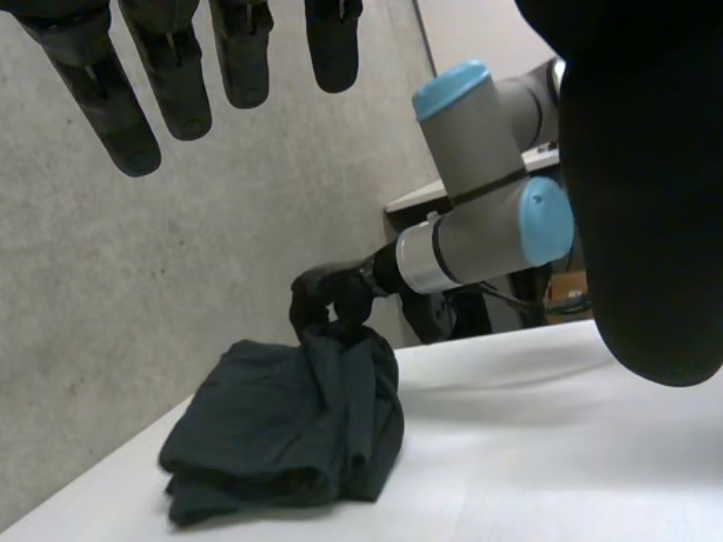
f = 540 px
checking depth order, the dark cloth at 282,432 or point 640,498 nearer the camera? -> Point 640,498
